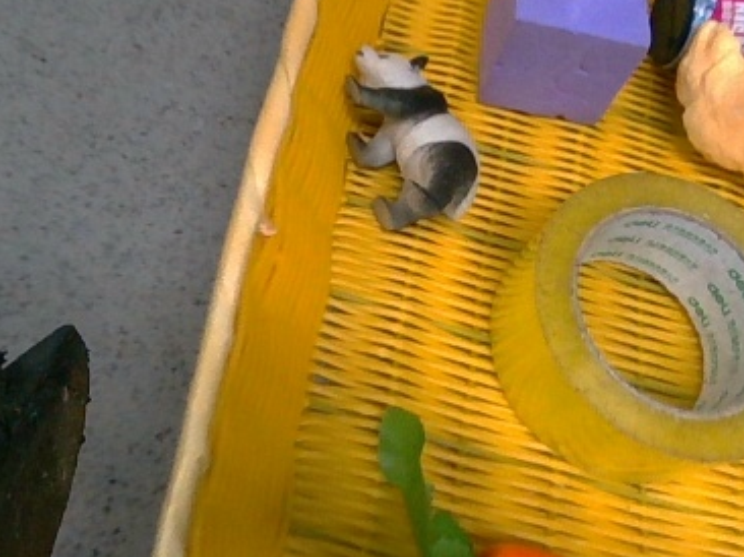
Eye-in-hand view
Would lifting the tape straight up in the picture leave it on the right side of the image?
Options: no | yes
yes
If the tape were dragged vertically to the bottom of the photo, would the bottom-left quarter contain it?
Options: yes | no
no
